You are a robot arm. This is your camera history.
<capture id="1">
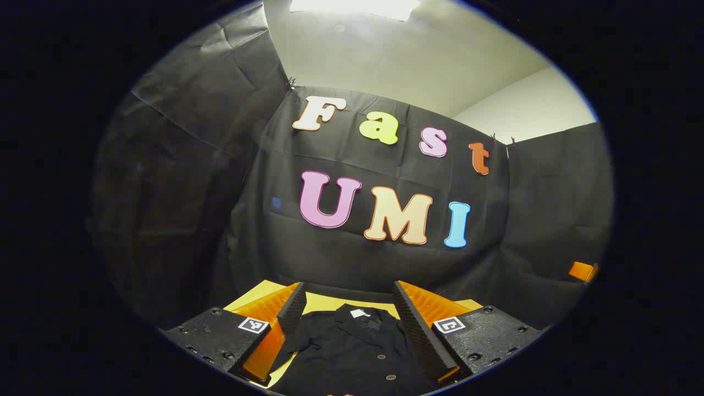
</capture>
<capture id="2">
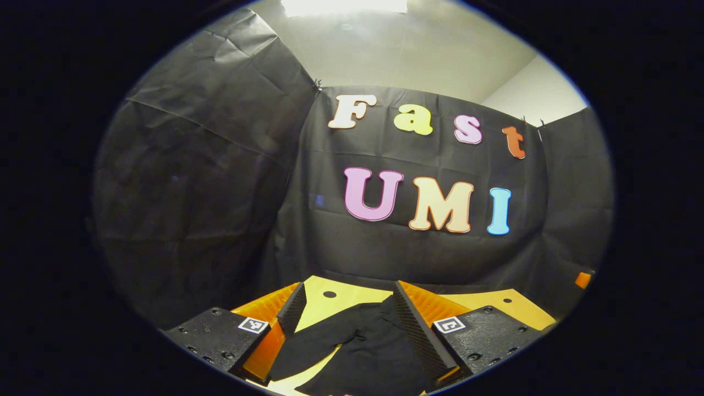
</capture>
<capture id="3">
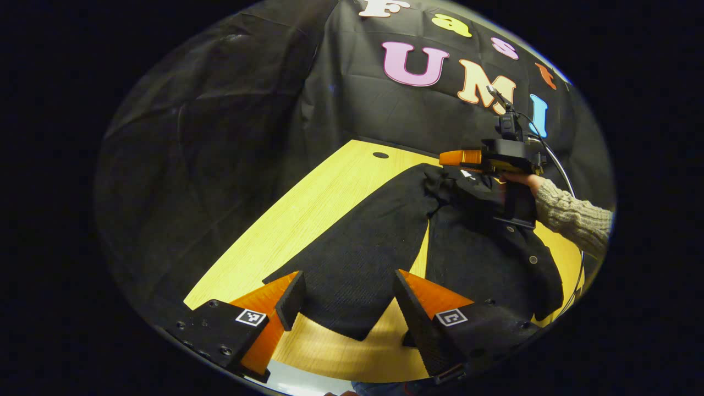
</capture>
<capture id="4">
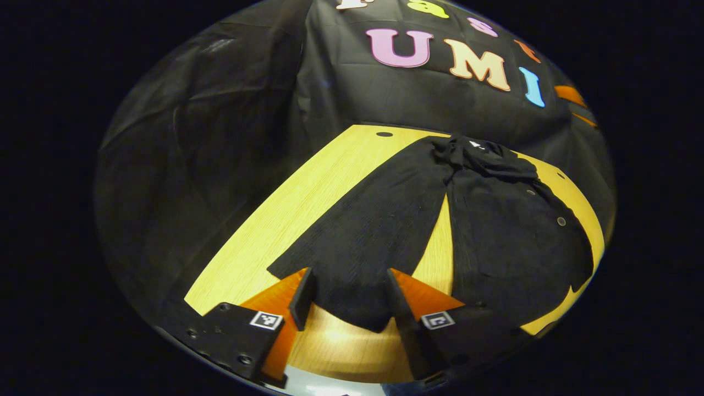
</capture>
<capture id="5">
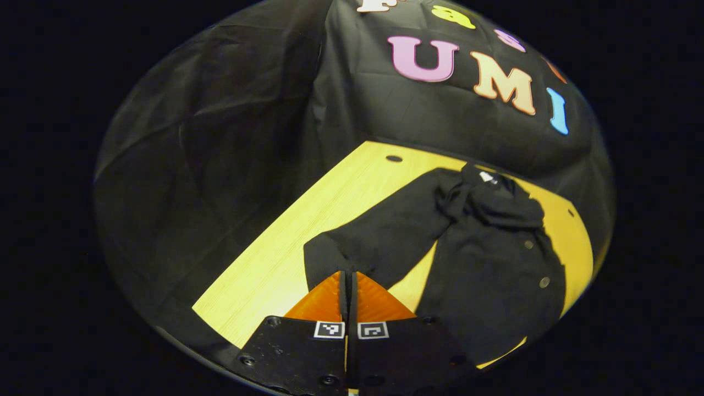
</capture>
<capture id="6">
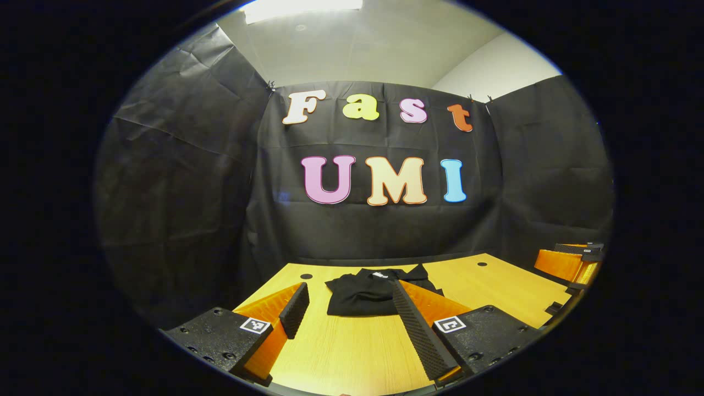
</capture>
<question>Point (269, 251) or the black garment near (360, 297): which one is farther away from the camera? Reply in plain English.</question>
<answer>Point (269, 251) is farther.</answer>
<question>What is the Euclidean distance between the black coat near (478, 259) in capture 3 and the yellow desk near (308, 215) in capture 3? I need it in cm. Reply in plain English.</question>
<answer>It's about 26 cm.</answer>
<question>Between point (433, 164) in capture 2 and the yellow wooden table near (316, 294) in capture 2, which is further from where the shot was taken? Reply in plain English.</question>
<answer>Point (433, 164) in capture 2 is more distant.</answer>
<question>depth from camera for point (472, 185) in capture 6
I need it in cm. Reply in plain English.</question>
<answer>Its depth is about 86 cm.</answer>
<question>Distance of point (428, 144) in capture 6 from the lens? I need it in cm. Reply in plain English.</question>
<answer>I'd say 90 cm.</answer>
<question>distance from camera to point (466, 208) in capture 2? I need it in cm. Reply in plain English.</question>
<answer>73 cm, roughly.</answer>
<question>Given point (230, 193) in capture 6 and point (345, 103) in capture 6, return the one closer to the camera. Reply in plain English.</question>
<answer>Closer: point (230, 193) in capture 6</answer>
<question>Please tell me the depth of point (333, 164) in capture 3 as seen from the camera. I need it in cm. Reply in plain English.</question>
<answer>42 cm from the camera.</answer>
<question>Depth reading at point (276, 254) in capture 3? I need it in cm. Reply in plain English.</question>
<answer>About 18 cm from the camera.</answer>
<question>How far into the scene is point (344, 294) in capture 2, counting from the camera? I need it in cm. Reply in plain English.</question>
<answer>The depth is 58 cm.</answer>
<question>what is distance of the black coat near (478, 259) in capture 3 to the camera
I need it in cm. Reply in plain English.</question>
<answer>Depth: 19 cm.</answer>
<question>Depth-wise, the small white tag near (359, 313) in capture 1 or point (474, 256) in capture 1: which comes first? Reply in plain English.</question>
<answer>Closer: the small white tag near (359, 313) in capture 1</answer>
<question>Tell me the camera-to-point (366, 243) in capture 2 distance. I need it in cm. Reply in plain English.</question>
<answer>It's roughly 84 cm from the lens.</answer>
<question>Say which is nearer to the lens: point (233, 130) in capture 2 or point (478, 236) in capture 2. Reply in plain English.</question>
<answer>Point (233, 130) in capture 2, by the look of it.</answer>
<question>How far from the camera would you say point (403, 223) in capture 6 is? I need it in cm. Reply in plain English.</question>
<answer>89 cm from the camera.</answer>
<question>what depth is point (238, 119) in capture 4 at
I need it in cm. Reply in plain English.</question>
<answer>I'd say 36 cm.</answer>
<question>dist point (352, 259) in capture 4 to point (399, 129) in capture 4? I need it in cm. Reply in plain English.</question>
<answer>Estimated: 56 cm.</answer>
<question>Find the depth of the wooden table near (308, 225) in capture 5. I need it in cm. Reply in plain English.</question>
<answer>I'd say 27 cm.</answer>
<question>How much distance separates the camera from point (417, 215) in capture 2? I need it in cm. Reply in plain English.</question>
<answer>Its depth is about 79 cm.</answer>
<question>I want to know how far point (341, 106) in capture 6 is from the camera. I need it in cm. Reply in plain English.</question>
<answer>94 cm, roughly.</answer>
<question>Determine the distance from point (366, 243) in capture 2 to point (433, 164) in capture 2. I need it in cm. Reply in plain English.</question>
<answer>approx 56 cm</answer>
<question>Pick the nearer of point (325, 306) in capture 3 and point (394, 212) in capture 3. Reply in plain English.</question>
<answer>The nearer one is point (325, 306) in capture 3.</answer>
